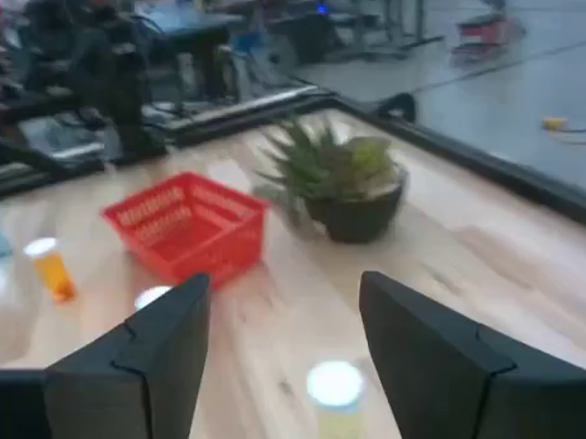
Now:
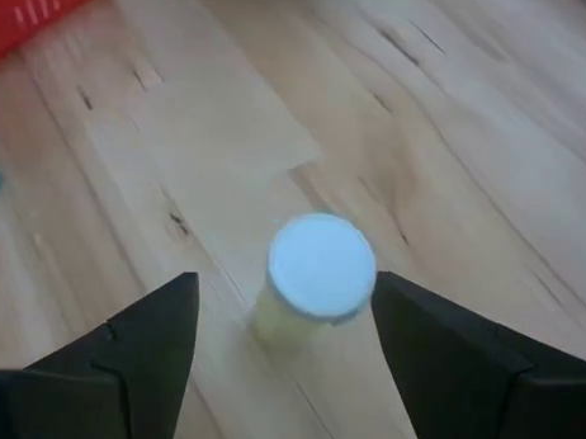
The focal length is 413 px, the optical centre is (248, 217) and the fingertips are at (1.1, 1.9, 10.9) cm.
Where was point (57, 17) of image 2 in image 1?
[235, 275]
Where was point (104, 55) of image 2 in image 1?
[255, 294]
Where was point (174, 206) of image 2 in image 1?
[284, 378]
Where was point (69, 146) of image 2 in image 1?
[230, 343]
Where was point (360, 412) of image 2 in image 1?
out of view
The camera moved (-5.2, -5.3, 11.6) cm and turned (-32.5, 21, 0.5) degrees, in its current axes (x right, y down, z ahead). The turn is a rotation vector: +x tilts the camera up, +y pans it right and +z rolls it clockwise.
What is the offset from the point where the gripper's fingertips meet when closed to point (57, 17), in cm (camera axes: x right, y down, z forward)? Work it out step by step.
Same point in image 1: (235, 275)
Lens distortion: small
With the camera's turn undone = (235, 275) rotated by (32.5, -21, -0.5) degrees = (60, 21)
Parallax in y = 21 − 17 = 4 px, too small to triangulate
Estimated depth ≈ 20.4 cm
Right of the camera = (x − centre x) × depth / focal length = (57 − 248) × 20.4 / 413 = -9.4 cm
Down from the camera = (y − centre y) × depth / focal length = (17 − 217) × 20.4 / 413 = -9.9 cm
From the fingertips = (right, down, depth) − fingertips = (-9.4, -9.9, 20.4) − (1.1, 1.9, 10.9) = (-10.5, -11.8, 9.5) cm
Between the fingers? no
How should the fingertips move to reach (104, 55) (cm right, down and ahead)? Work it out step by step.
Same point in image 1: (255, 294)
Lens distortion: small, but the parallax is too slight for a reliable depth
Estimated depth ≈ 20.5 cm
Right of the camera = (x − centre x) × depth / focal length = (104 − 248) × 20.5 / 413 = -7.1 cm
Down from the camera = (y − centre y) × depth / focal length = (55 − 217) × 20.5 / 413 = -8.0 cm
From the fingertips = (right, down, depth) − fingertips = (-7.1, -8.0, 20.5) − (1.1, 1.9, 10.9) = (-8.2, -9.9, 9.6) cm
Between the fingers? no
